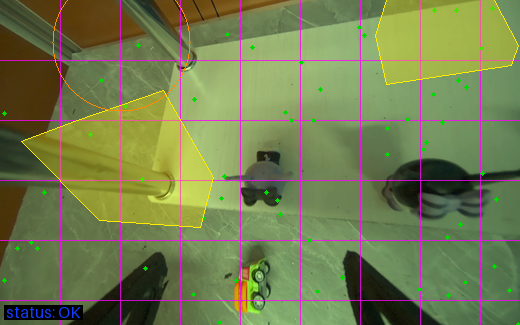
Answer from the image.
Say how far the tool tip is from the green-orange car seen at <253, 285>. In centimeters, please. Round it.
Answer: 13cm.
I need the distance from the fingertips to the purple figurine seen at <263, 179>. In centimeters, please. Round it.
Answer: 6cm.
